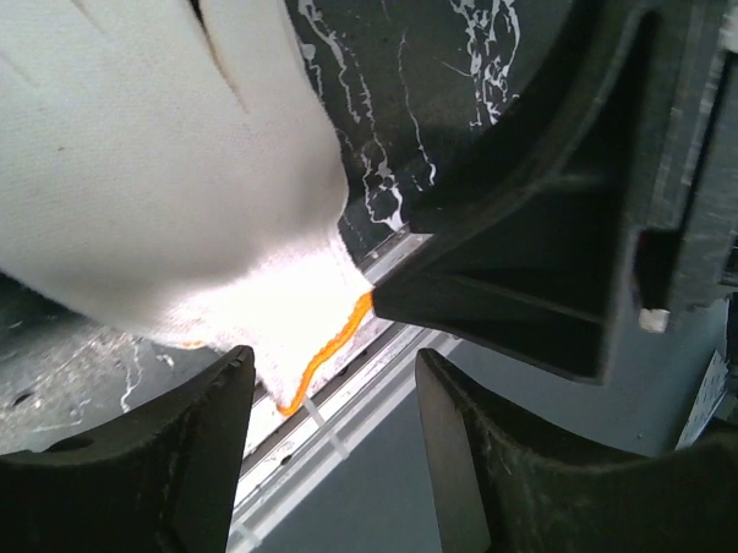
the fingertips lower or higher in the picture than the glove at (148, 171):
lower
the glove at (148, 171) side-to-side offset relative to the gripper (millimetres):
left by 69
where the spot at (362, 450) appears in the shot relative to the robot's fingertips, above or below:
below
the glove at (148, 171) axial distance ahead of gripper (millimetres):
66
